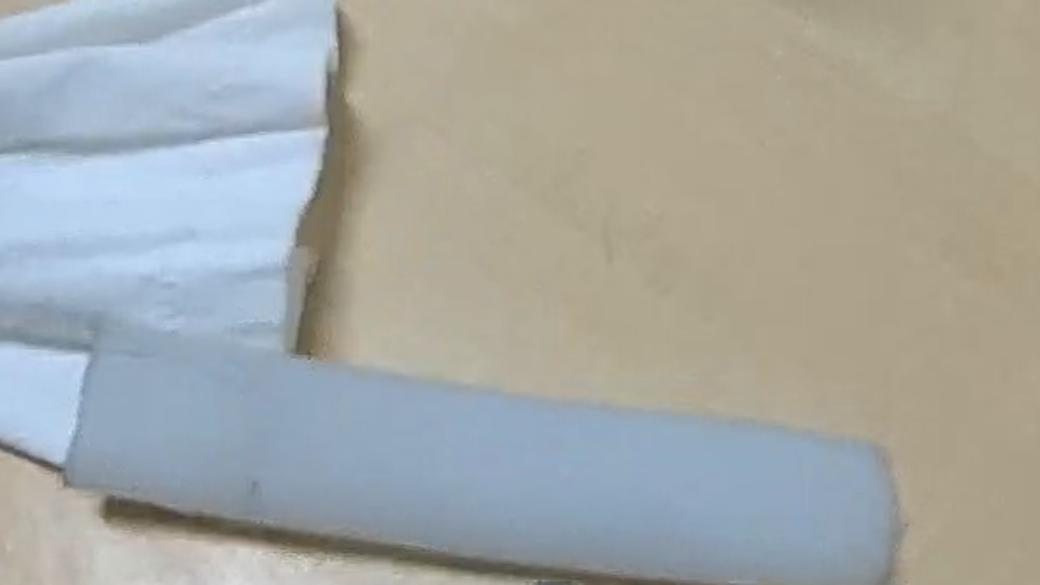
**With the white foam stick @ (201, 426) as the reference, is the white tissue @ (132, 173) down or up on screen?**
Up.

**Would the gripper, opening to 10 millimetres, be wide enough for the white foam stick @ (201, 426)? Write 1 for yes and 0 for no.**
0

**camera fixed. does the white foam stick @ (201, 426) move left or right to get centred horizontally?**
Right.

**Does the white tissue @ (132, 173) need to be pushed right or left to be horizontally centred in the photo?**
Right.

